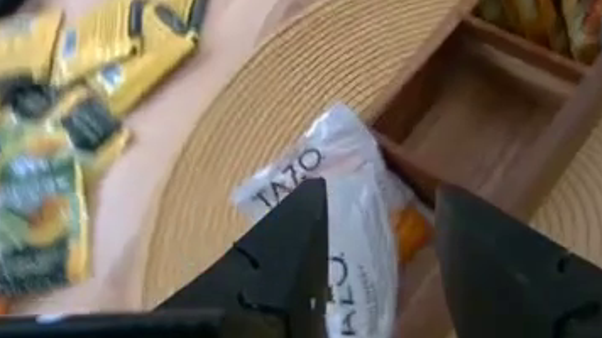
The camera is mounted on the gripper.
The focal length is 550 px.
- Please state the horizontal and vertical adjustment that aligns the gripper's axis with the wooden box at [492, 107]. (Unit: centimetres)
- Move 7.0 cm right and 4.1 cm down.
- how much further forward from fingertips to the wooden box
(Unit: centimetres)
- Looks like 17.3 cm.
